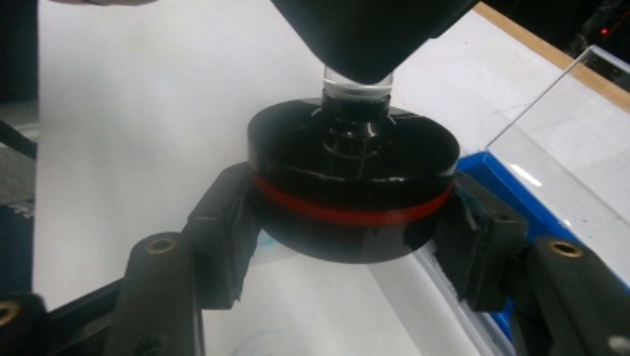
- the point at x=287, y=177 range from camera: 73 millimeters
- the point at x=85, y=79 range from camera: 238 millimeters
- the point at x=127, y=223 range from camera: 173 millimeters
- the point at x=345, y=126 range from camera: 79 millimeters
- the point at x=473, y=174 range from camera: 216 millimeters
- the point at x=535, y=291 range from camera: 62 millimeters
